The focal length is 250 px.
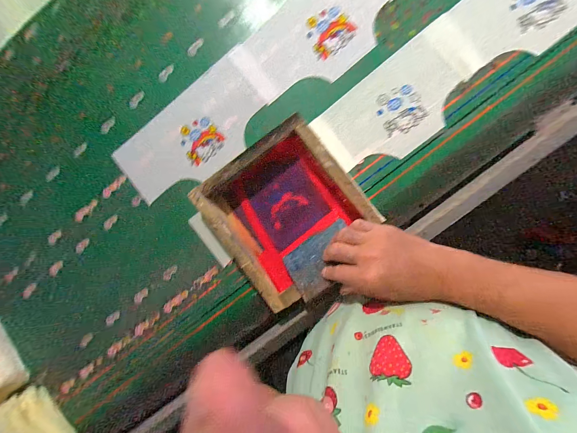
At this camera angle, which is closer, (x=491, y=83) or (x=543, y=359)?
(x=543, y=359)

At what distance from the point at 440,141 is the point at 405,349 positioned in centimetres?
34.4

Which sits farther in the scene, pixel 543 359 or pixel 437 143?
pixel 437 143

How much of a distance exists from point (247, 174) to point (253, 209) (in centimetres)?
6.3

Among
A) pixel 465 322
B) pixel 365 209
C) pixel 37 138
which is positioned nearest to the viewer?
pixel 465 322

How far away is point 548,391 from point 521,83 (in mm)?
449

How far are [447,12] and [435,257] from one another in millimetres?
413

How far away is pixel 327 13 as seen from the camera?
1.412 ft

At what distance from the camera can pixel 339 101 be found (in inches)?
17.10

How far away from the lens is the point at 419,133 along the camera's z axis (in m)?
0.422

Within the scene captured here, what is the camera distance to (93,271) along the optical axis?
0.456m

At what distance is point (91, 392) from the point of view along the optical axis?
40.8 centimetres

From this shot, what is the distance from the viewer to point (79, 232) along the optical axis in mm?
454

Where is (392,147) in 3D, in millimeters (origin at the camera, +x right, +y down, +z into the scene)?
(180, -120, 426)

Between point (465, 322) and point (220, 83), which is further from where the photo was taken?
point (220, 83)

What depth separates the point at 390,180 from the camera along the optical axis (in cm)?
42.9

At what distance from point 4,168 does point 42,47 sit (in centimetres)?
29.5

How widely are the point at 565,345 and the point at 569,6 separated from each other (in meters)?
0.515

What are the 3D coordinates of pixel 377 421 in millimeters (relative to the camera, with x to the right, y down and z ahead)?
(77, 177, 212)

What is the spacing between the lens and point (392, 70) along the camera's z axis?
0.427m

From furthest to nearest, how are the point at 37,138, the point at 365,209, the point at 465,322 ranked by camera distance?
the point at 37,138, the point at 365,209, the point at 465,322

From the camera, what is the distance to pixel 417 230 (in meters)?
0.415

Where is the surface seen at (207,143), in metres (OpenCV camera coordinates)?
(-0.151, -0.136, 0.459)
